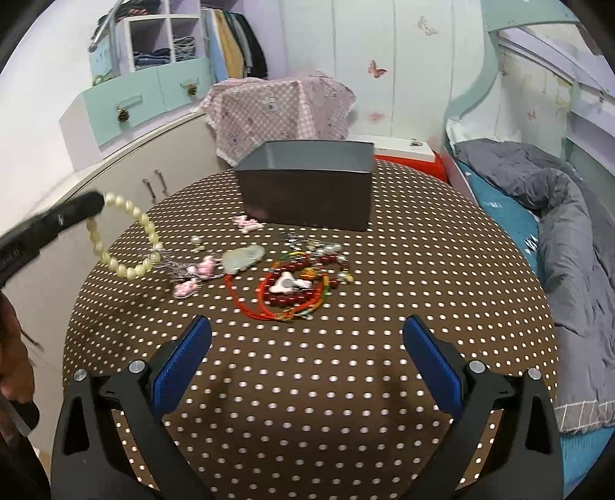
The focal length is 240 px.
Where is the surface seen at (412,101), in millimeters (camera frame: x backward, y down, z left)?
(-1237, -999, -707)

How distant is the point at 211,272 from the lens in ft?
0.710

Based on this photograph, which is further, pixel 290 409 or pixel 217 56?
pixel 217 56

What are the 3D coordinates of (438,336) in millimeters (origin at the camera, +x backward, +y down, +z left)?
(-151, 64, -99)

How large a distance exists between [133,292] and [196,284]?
3.28 inches

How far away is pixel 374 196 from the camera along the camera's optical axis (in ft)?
0.971

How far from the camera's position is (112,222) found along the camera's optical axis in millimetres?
585

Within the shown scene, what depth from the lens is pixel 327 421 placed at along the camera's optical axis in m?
0.118

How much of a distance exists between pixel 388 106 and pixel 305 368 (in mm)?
1670

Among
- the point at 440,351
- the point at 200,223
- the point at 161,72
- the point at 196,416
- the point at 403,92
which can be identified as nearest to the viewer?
the point at 440,351

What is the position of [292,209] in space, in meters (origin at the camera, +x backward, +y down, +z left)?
(-0.248, -0.045, 0.015)

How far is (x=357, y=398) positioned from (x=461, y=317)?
106mm

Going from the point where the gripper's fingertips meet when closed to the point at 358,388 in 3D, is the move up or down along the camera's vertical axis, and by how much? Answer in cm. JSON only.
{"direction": "down", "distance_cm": 5.2}

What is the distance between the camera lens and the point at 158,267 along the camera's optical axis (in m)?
0.230

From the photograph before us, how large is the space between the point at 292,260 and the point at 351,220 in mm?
74

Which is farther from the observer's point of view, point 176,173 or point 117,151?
point 176,173

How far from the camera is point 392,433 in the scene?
4.17 inches

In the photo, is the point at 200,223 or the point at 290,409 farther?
the point at 200,223

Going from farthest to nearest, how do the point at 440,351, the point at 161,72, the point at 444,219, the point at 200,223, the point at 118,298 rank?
the point at 161,72, the point at 200,223, the point at 444,219, the point at 118,298, the point at 440,351

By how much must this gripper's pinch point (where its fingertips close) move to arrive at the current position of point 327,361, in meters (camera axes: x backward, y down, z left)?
(-0.020, 0.038, -0.013)

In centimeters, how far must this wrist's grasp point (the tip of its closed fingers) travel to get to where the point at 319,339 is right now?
4.3

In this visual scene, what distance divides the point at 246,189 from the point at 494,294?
0.901 feet

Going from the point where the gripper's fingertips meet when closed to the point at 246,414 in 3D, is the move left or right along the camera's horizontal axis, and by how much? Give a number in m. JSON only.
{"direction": "left", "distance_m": 0.040}

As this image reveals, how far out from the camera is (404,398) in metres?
0.122

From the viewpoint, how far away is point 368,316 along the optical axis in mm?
172

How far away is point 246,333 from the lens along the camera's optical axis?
17.0cm
